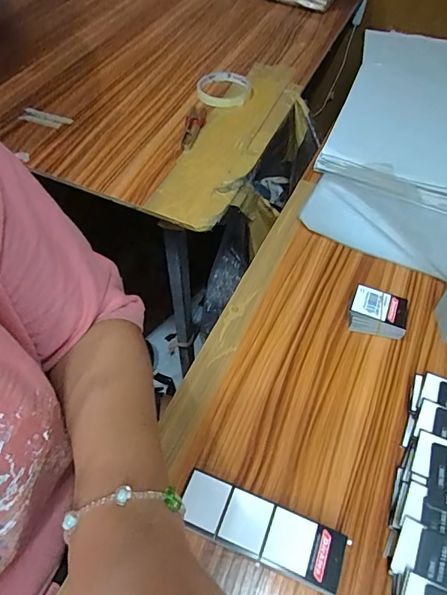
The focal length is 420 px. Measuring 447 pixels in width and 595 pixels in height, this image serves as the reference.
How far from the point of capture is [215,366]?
0.395m

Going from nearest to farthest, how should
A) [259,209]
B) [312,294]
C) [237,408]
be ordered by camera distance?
[237,408]
[312,294]
[259,209]

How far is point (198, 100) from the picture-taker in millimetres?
654

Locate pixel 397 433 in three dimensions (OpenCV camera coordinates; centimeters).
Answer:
(15.2, 11.8, 36.9)

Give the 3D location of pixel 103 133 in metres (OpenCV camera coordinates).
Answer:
(-0.173, -0.237, 0.613)

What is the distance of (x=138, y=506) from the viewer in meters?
0.193

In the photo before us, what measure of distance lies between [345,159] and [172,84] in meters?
0.324

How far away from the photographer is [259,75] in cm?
69.0

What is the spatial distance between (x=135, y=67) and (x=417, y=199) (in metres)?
0.527

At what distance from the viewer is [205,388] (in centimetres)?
37.9

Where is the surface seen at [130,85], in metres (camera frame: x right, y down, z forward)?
(-0.153, -0.352, 0.703)

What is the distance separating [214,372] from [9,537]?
0.198 m

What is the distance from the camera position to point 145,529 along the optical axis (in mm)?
184

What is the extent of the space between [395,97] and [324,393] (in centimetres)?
89.4

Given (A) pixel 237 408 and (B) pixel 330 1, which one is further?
(B) pixel 330 1

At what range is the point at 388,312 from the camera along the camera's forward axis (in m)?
0.412

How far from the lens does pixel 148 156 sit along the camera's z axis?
1.916ft

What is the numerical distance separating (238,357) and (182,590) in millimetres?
251

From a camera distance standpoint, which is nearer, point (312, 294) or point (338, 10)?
point (312, 294)

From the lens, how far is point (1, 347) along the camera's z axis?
223 mm

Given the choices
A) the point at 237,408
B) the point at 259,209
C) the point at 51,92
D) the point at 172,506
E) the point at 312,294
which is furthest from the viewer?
the point at 51,92

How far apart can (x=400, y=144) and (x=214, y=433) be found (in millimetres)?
991

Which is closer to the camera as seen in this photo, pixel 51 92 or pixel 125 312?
pixel 125 312
